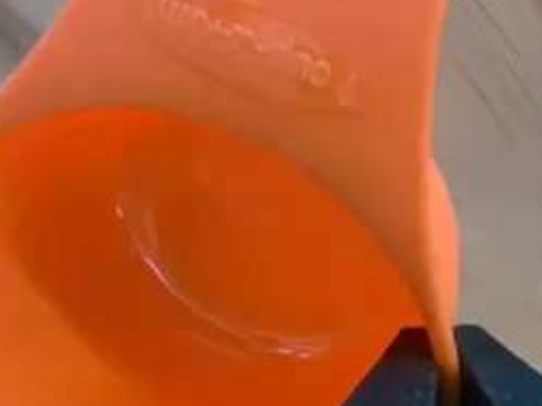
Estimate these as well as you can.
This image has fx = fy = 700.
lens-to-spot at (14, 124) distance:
88 mm.
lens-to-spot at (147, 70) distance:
84 mm.
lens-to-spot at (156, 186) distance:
135 mm.
